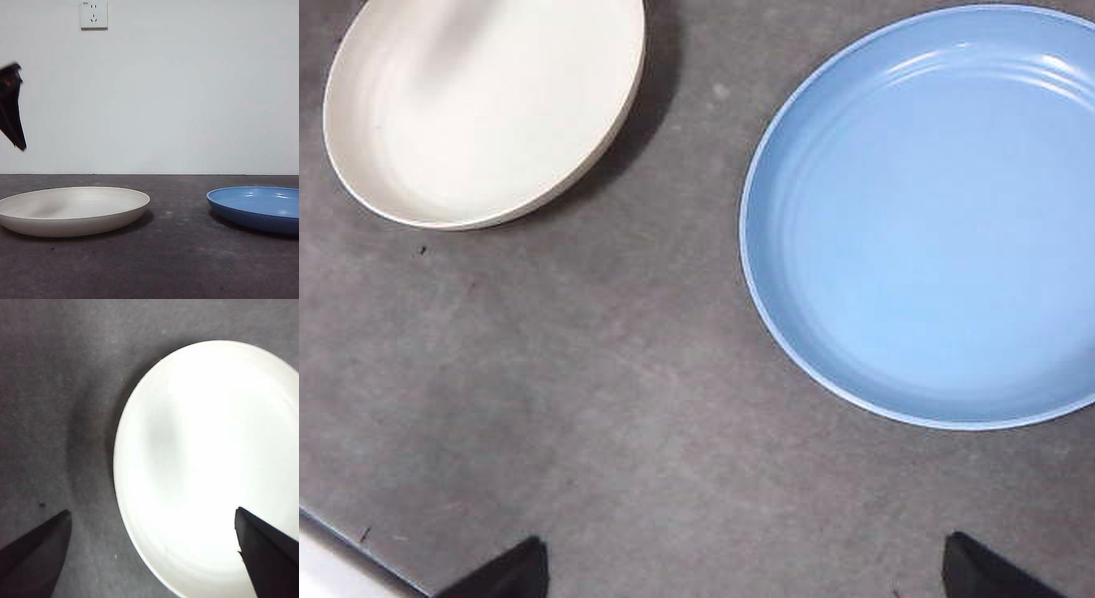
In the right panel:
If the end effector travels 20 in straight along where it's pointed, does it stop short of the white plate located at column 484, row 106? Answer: Nope.
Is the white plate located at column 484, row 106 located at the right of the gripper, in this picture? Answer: Nope.
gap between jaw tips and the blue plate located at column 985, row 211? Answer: roughly 265 mm
